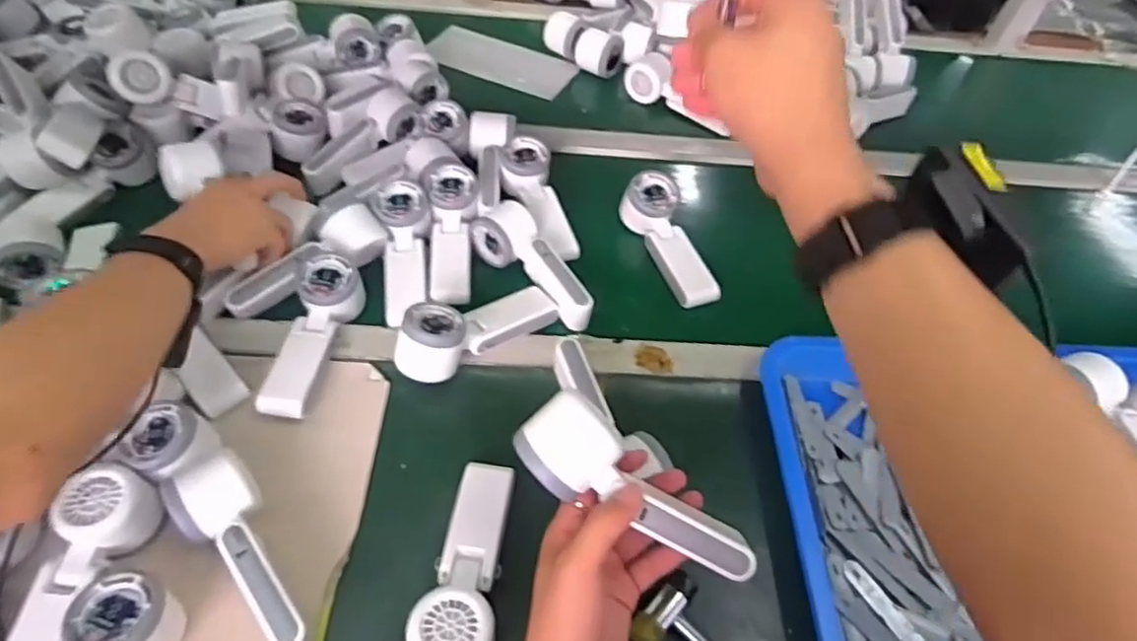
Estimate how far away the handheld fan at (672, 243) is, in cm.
71.9
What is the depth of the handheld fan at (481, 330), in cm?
61.9
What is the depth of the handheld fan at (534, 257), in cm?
67.6
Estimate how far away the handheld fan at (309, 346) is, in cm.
59.3
